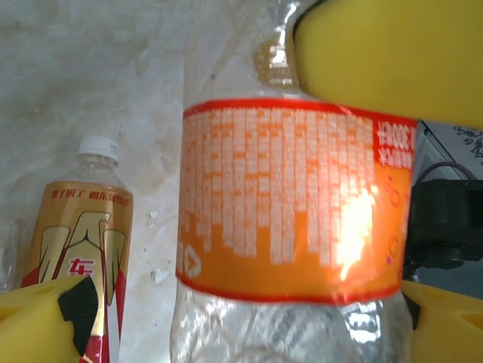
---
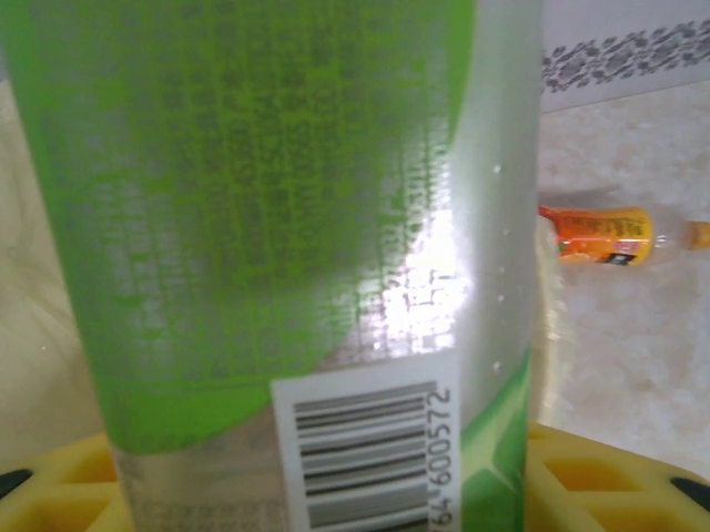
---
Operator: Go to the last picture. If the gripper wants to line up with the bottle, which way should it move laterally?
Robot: right
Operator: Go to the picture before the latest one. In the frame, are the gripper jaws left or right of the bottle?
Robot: right
